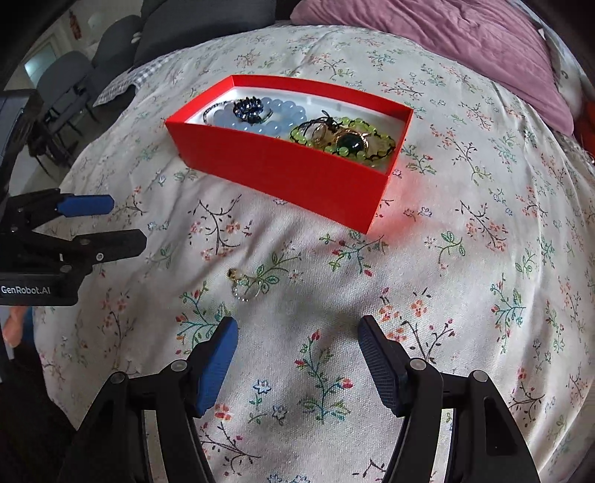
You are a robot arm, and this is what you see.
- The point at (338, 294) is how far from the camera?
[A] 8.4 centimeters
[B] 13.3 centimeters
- [B] 13.3 centimeters
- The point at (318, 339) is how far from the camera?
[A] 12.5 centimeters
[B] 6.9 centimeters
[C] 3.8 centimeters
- [A] 12.5 centimeters
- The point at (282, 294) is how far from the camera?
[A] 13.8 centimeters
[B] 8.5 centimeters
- [A] 13.8 centimeters
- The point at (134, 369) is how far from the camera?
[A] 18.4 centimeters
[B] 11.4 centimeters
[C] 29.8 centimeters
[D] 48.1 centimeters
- [B] 11.4 centimeters
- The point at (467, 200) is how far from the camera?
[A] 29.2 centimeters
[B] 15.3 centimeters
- [B] 15.3 centimeters
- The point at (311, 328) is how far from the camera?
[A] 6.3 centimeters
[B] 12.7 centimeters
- [B] 12.7 centimeters
